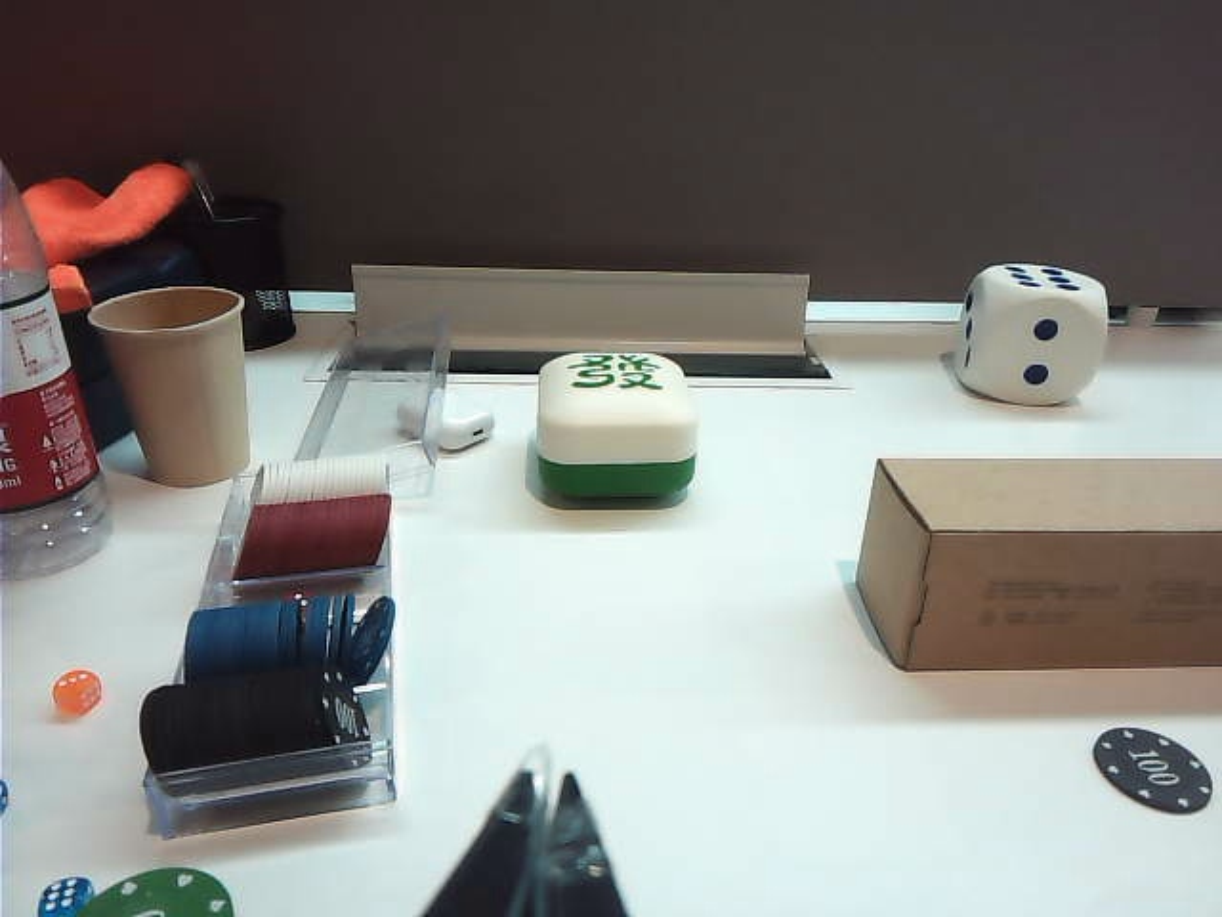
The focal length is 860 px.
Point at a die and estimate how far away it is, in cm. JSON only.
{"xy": [1033, 323], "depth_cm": 58.1}
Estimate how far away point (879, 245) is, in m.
0.72
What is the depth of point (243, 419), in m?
0.48
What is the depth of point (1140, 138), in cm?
68.6
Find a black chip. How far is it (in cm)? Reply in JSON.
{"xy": [1152, 768], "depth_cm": 31.3}
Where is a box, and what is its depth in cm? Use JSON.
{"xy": [999, 562], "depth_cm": 33.7}
